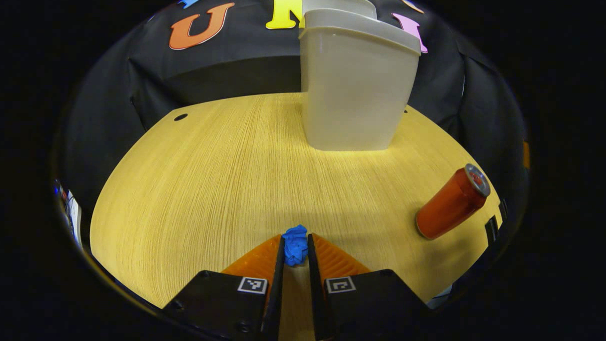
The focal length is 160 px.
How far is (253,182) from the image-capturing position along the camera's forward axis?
0.822ft

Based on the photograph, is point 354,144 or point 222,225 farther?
point 354,144

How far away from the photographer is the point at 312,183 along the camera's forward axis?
0.252 metres

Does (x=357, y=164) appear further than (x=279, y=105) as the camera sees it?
No

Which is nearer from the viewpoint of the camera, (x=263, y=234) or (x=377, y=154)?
(x=263, y=234)

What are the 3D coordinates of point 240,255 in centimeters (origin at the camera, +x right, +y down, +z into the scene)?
(-7.8, 12.1, 16.3)

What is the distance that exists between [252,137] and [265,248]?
0.287 m

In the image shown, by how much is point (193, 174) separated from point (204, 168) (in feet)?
0.090

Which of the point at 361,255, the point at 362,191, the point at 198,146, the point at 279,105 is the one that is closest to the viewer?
the point at 361,255

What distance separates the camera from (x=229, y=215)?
207mm

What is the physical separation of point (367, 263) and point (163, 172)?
438mm

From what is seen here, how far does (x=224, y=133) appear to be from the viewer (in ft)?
1.183

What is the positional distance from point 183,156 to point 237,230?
0.260 meters

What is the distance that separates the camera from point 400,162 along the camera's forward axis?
296 mm

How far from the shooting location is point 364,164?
0.286 metres

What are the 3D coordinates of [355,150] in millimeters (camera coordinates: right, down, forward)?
(108, -46, 316)

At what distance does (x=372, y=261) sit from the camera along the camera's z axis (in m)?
0.159

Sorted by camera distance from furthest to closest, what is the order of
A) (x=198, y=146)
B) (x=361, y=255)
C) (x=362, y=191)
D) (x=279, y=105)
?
(x=279, y=105) > (x=198, y=146) > (x=362, y=191) > (x=361, y=255)

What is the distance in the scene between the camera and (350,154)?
0.308m

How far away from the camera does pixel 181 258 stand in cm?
14.4

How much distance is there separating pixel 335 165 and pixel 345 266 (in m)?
0.211

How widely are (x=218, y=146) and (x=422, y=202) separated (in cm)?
43.5

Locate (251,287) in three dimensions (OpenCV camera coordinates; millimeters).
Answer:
(-27, 71, 60)
